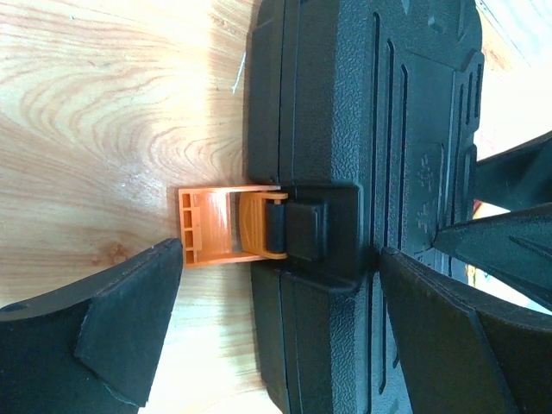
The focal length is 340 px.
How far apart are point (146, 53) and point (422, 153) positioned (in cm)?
13.3

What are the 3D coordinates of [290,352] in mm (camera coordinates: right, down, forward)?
(4, 69, 163)

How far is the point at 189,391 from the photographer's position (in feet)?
0.553

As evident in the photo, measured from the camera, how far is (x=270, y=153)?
0.509ft

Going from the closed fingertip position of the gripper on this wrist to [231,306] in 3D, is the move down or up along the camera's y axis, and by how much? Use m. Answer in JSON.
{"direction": "down", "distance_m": 0.033}

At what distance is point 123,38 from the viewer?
0.132 metres

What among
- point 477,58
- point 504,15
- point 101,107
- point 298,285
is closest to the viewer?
point 101,107

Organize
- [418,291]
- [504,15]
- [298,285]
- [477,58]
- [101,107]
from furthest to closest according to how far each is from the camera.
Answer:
[504,15] > [477,58] > [298,285] > [101,107] > [418,291]

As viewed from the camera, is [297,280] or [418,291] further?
[297,280]

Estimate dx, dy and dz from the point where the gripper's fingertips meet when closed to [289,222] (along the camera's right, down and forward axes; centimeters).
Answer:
(0.4, -1.3, 0.5)

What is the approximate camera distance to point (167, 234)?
0.501 ft

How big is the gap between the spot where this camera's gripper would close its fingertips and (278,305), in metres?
0.033

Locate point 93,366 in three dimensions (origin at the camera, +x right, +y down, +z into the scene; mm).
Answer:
(-46, 38, 81)

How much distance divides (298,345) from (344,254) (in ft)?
0.166

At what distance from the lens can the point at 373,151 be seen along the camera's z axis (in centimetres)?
14.0

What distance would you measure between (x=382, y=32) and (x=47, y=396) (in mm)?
158

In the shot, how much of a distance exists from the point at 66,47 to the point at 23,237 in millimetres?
70

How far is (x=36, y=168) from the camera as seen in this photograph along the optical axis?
0.387 ft

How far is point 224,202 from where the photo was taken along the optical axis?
0.160 m

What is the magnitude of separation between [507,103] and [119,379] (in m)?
0.519

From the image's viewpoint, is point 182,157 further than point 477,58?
No

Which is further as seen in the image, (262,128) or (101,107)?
(262,128)

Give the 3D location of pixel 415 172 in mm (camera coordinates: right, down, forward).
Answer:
(65, -18, 163)

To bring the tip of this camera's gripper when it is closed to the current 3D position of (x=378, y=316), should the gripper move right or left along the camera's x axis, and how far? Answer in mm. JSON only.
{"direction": "right", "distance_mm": 45}

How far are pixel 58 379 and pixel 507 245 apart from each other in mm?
184

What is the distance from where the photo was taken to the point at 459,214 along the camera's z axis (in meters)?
0.197

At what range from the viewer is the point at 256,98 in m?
0.162
